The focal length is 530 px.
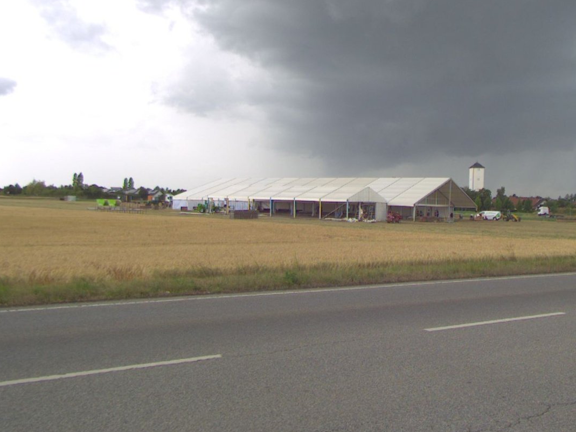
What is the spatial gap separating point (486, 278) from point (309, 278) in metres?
4.38

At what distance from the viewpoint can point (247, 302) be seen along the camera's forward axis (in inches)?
345

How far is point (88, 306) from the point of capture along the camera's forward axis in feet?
27.0

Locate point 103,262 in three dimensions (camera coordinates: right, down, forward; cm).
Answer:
(-490, 120, 1441)

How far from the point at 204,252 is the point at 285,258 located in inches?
110

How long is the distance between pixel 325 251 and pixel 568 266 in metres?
7.37

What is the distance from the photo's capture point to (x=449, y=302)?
882 centimetres

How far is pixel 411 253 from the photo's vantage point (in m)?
17.6

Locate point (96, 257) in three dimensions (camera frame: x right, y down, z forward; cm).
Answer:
(-524, 110, 1483)

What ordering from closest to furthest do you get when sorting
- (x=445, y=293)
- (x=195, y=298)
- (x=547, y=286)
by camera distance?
(x=195, y=298)
(x=445, y=293)
(x=547, y=286)

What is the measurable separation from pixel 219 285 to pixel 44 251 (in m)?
8.66

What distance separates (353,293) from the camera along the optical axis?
9886 mm

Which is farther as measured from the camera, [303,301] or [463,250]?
[463,250]

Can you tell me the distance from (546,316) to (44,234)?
25.1 metres

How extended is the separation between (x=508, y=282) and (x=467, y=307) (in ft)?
11.9

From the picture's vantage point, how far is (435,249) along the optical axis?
19.2 m

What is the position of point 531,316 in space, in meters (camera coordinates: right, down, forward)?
(3.59, 1.44, 7.69)

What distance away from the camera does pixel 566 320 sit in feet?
24.4

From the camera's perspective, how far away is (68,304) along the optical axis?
8451mm

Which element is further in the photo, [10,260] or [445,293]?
[10,260]

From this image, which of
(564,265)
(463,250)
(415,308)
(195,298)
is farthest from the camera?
(463,250)

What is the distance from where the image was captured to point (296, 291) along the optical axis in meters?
10.00
